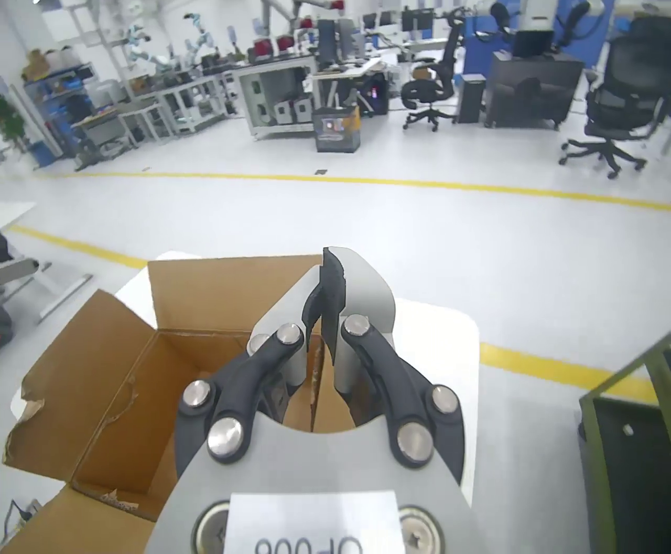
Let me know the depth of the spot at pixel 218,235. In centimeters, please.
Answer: 196.3 cm
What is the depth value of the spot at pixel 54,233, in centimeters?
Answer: 239.2 cm
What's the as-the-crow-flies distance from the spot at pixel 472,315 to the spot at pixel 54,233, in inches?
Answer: 148.1 in
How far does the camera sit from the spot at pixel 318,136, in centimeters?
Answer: 280.6 cm
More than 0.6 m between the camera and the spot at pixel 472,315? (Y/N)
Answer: Y
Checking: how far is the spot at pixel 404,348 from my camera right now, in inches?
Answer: 19.8 in
